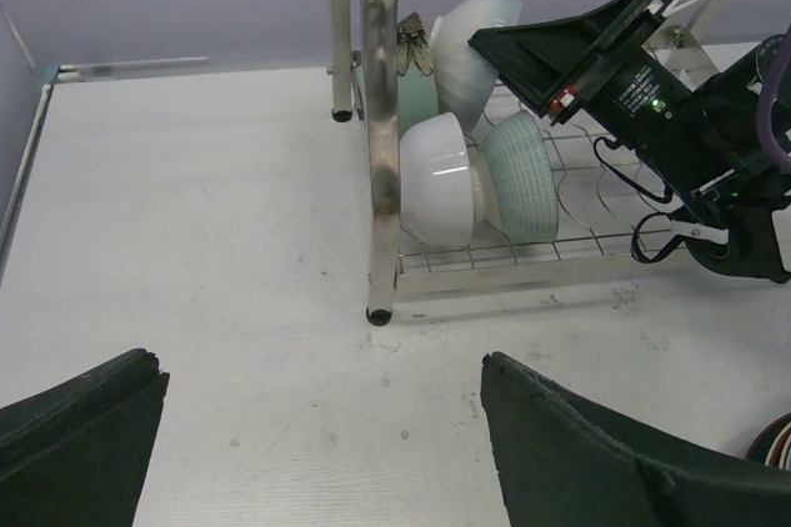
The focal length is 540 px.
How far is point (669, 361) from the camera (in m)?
0.46
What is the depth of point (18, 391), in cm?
45.8
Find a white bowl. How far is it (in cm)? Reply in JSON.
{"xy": [437, 216], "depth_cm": 41.7}
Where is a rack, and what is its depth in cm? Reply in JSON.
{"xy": [587, 195], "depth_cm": 55.6}
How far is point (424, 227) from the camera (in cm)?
43.1
